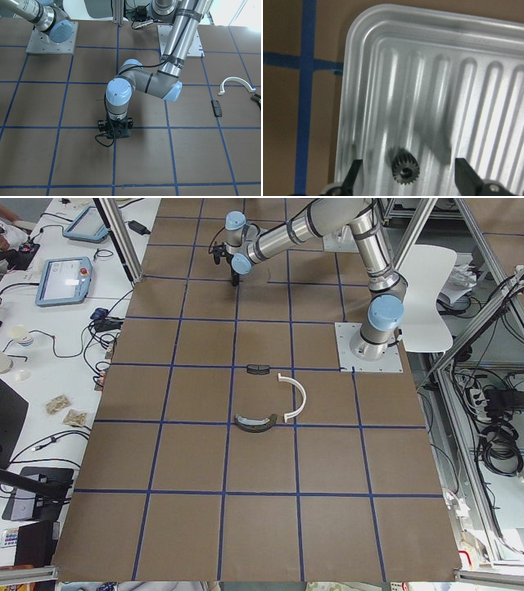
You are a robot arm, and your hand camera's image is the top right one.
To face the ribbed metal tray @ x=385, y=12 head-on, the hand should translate 0.018 metres to the left and 0.118 metres up.
